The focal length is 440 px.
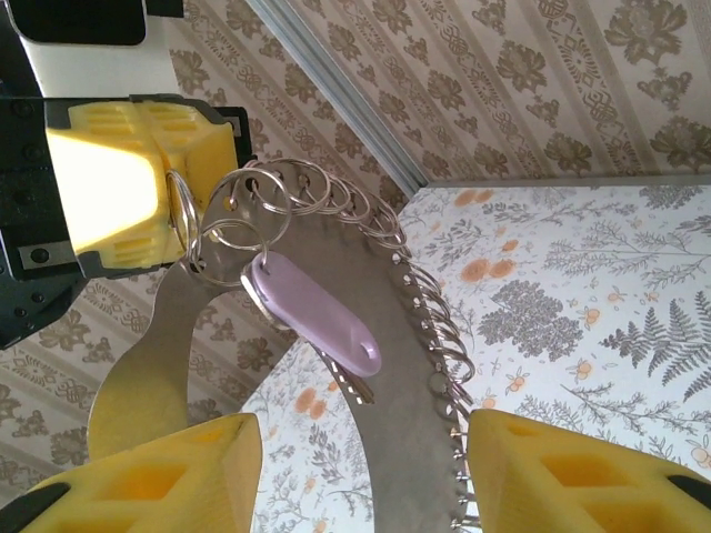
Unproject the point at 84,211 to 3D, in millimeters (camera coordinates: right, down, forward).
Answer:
(-73, -15, 115)

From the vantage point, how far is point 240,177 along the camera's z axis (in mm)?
127

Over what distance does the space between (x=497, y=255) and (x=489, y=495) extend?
1.685 ft

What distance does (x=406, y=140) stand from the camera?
820 mm

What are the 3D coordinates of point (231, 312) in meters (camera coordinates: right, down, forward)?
(-0.227, 0.083, 0.775)

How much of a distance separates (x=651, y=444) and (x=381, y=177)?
2.178 feet

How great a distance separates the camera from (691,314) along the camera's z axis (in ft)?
1.169

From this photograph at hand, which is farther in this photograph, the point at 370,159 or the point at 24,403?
the point at 370,159

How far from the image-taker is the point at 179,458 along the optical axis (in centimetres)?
7.2

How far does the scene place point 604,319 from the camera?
1.330 ft

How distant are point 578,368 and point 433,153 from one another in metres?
0.510

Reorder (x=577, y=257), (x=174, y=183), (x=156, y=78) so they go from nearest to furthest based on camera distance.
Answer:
(x=174, y=183)
(x=156, y=78)
(x=577, y=257)

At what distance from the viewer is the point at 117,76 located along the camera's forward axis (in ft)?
0.555

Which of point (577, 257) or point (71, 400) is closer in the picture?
point (577, 257)

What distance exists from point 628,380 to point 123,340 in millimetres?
695

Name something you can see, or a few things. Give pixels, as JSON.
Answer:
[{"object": "keyring", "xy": [319, 314]}]

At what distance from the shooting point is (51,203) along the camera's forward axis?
162 mm

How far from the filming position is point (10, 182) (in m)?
0.154
